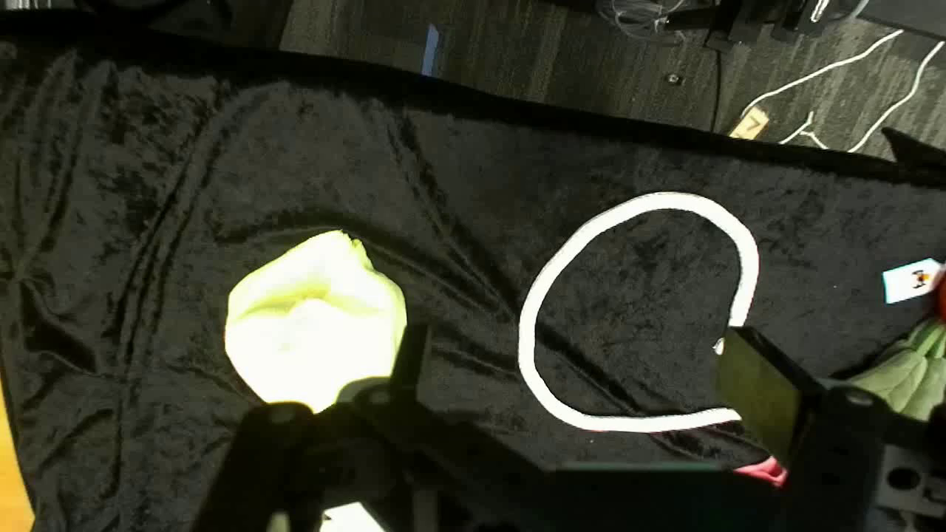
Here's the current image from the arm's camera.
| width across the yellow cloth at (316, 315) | 15.8 cm |
